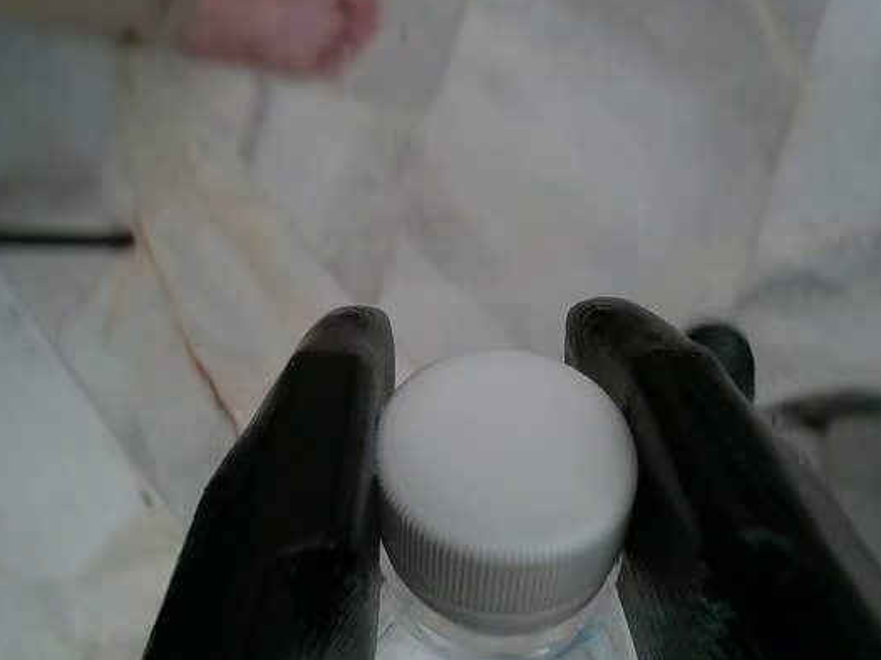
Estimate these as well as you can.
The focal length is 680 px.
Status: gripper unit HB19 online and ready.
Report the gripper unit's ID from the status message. The gripper unit's ID is HB19.
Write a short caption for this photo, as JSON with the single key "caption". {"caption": "Black gripper fingers around a bottle with a white ribbed cap, above a marbled floor"}
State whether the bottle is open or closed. Closed, with its cap on
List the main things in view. Capped bottle, black gripper fingers, marbled floor, bare foot
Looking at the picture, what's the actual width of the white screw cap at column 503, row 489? Just about 0.026 meters.
